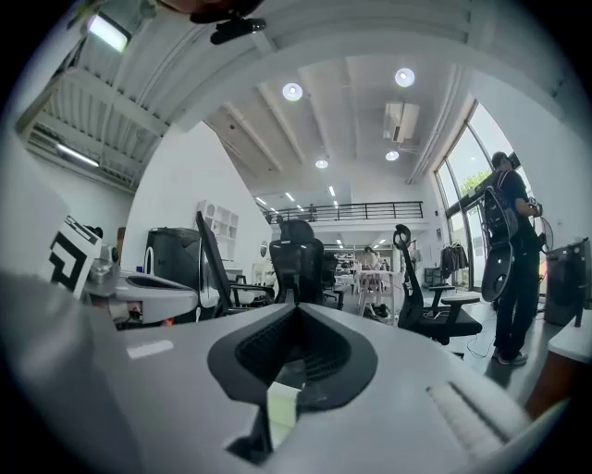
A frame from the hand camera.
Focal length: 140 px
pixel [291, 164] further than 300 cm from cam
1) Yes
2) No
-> 1
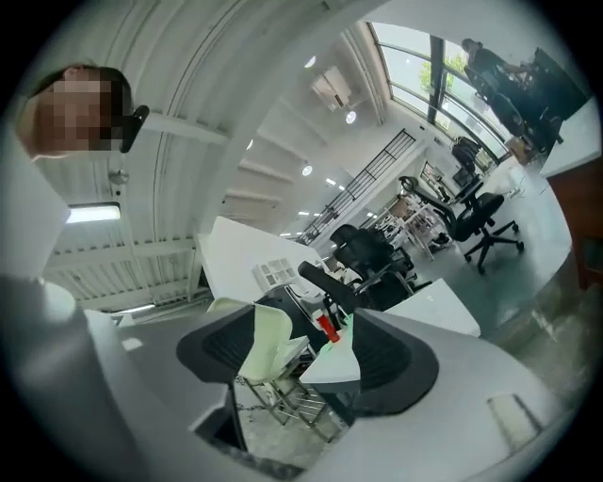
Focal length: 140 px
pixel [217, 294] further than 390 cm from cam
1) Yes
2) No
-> 2
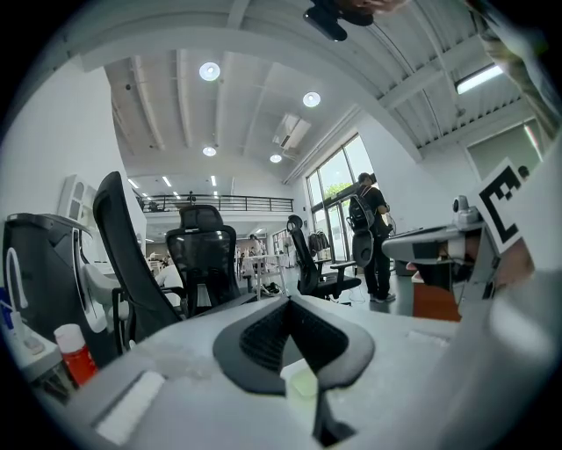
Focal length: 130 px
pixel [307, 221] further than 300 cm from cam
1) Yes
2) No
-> 1
